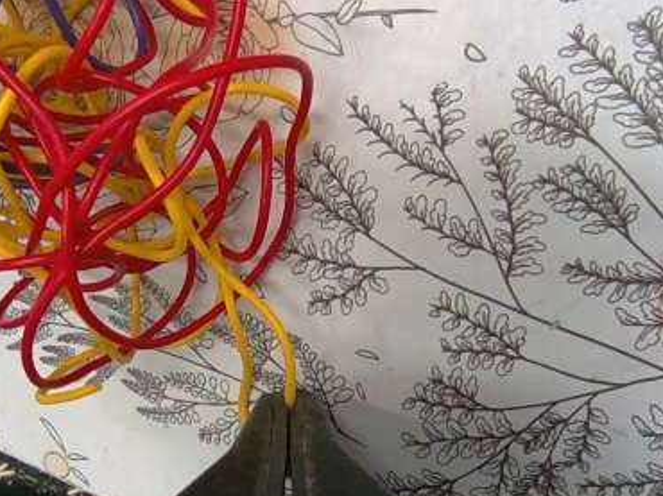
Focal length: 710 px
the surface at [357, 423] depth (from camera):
15 centimeters.
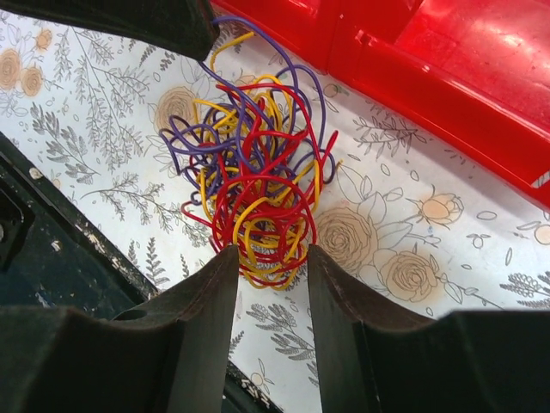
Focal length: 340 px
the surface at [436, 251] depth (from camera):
18 centimeters.
